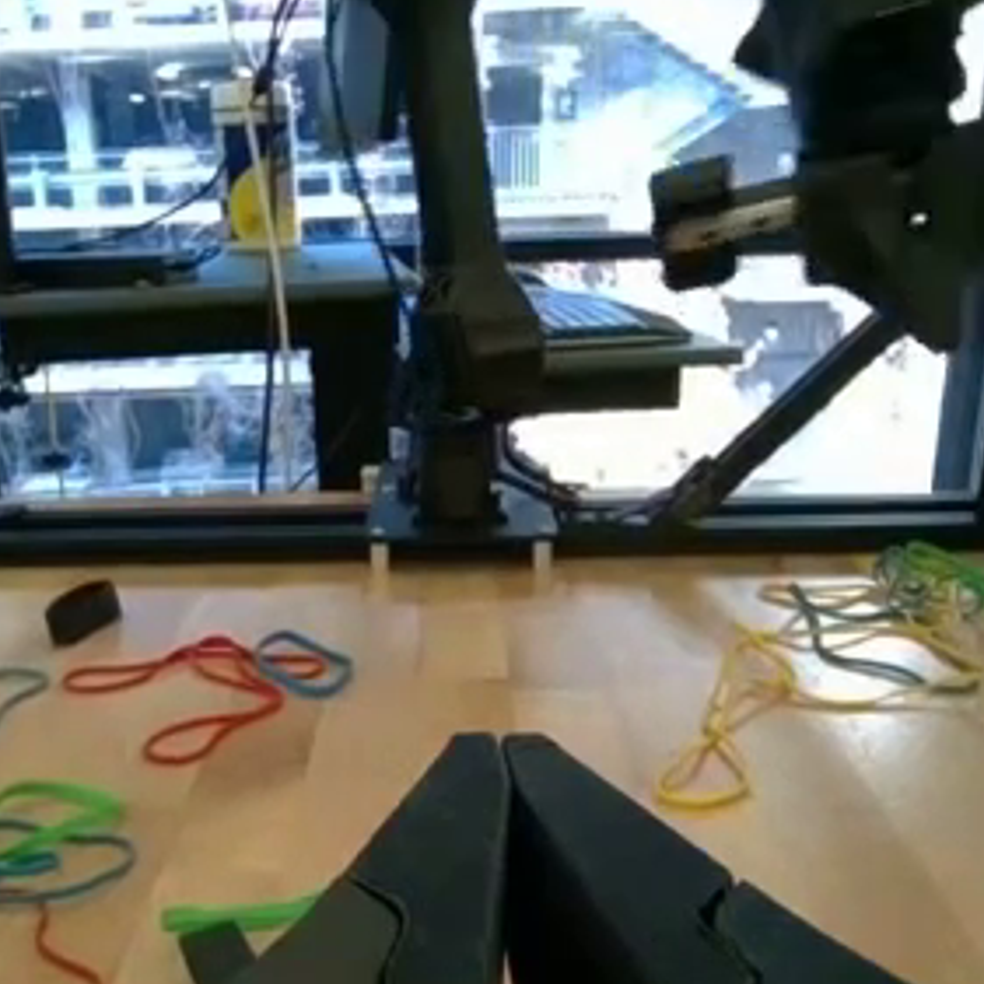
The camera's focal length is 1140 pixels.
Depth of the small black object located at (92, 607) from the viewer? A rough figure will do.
66 cm

